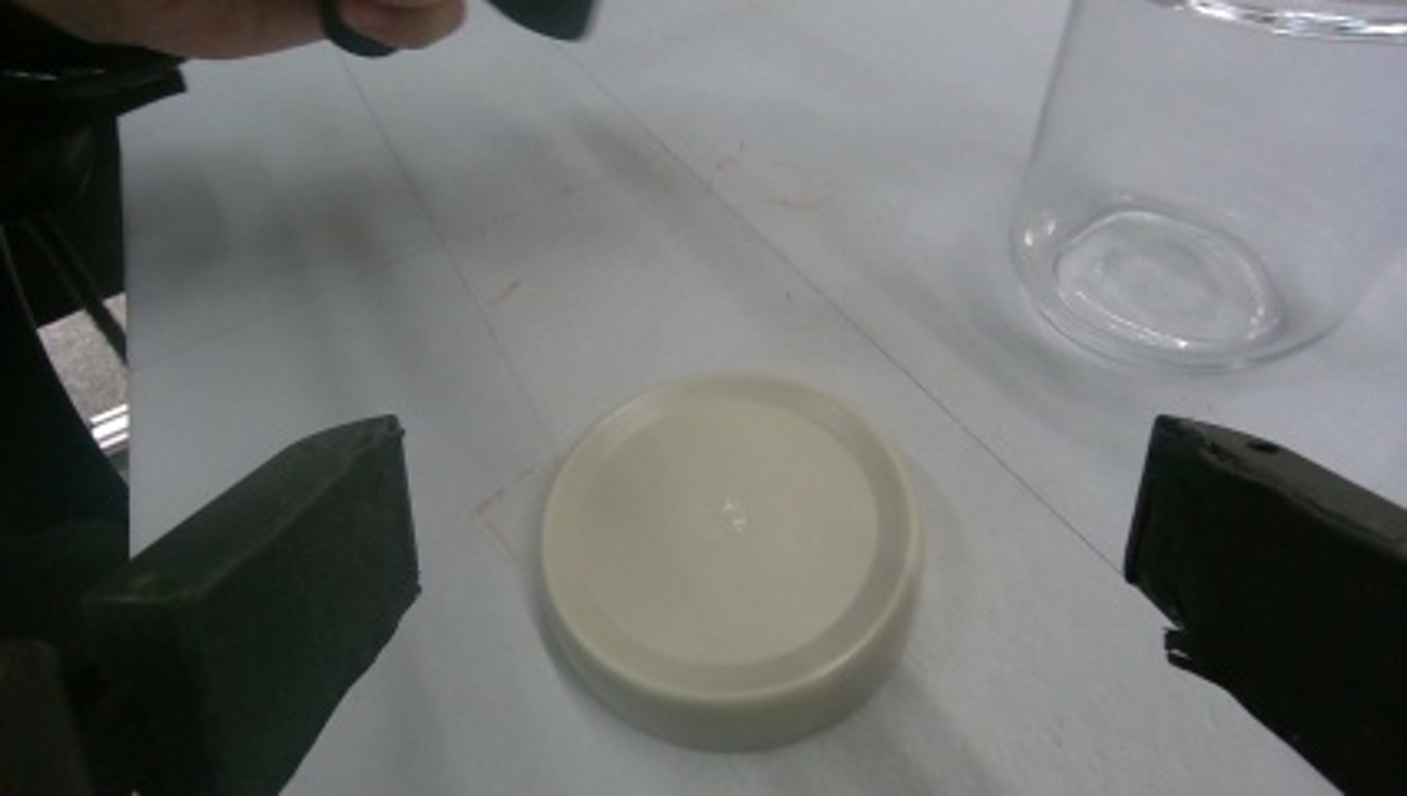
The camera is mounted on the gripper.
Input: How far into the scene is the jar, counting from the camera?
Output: roughly 21.6 cm
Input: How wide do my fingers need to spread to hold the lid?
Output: roughly 7.8 cm
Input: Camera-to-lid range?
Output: roughly 14.7 cm
